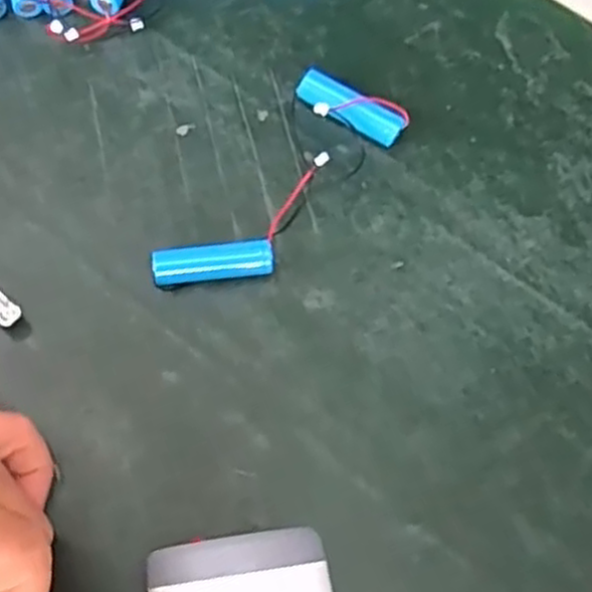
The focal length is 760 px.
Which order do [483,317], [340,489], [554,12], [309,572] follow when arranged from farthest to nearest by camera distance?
[554,12] → [483,317] → [340,489] → [309,572]

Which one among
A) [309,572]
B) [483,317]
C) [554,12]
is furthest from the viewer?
[554,12]

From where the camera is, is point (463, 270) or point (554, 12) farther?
point (554, 12)

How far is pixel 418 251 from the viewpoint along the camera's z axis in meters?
0.340

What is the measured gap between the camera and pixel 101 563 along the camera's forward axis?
0.925 feet

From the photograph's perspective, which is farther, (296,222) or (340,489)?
(296,222)

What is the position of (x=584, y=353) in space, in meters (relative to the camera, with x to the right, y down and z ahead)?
(0.118, 0.023, 0.335)

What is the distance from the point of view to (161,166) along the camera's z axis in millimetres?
335

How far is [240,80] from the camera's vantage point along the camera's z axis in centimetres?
35.3

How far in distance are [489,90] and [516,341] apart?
12.1 centimetres

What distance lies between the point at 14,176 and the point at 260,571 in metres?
0.198

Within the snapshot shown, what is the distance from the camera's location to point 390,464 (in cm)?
30.8

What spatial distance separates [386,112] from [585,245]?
0.342ft

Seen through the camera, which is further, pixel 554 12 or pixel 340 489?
pixel 554 12

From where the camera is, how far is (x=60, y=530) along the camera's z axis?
0.283 meters

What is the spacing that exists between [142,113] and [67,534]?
18.5 centimetres

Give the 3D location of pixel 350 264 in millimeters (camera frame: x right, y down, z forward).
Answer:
(22, -14, 333)

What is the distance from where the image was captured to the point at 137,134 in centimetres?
33.9

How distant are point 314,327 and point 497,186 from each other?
10.8 centimetres

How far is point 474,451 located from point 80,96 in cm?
23.0

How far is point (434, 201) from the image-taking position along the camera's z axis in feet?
1.141

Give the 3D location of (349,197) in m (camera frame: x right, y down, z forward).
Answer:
(0.023, -0.044, 0.343)

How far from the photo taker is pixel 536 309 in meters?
0.339
